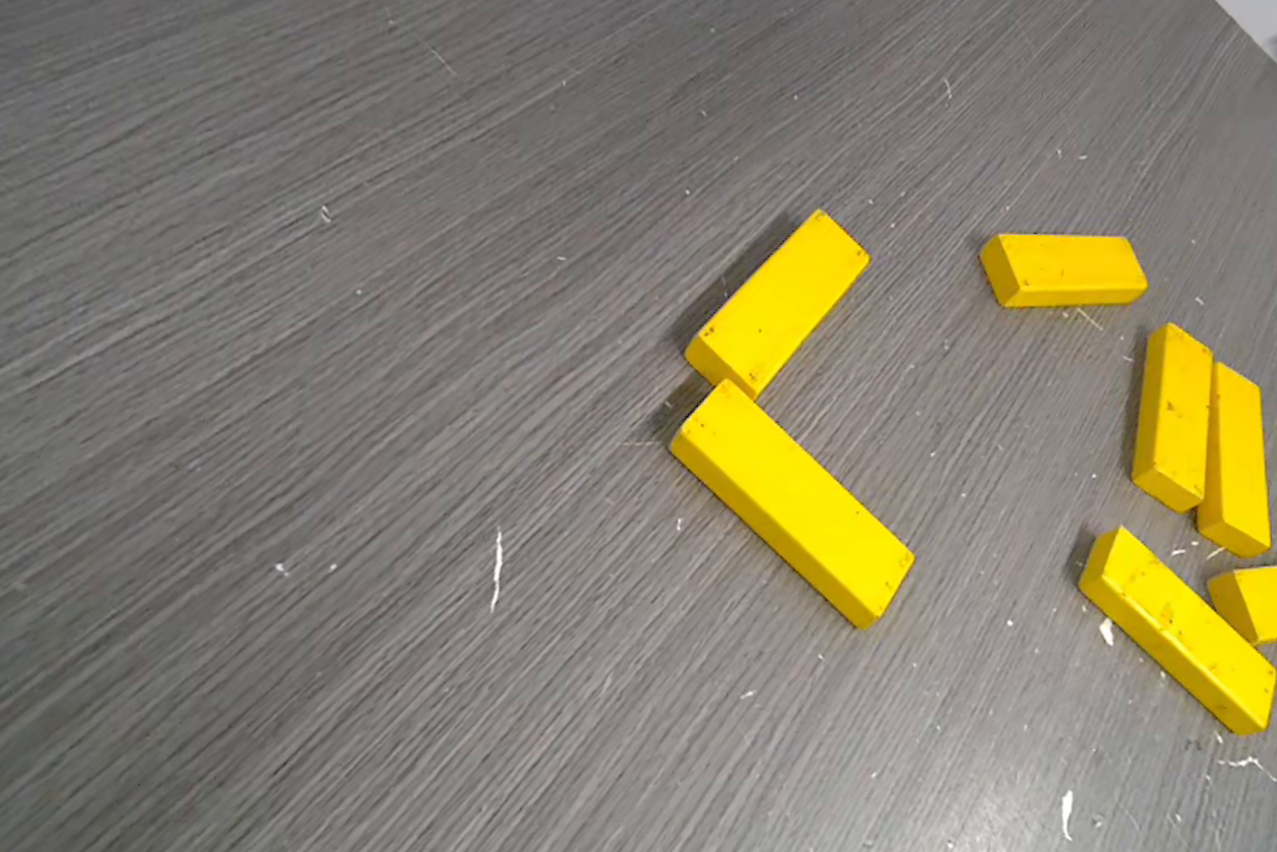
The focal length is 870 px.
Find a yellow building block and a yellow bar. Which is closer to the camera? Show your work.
Yellow building block: pixel (1132, 583), depth ≈ 34.5 cm
Yellow bar: pixel (1174, 410), depth ≈ 40.2 cm
Depths: 34.5 < 40.2
Closer to the camera: yellow building block
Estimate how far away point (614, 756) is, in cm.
25.1
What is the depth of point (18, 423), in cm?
22.1
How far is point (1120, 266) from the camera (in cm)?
42.9
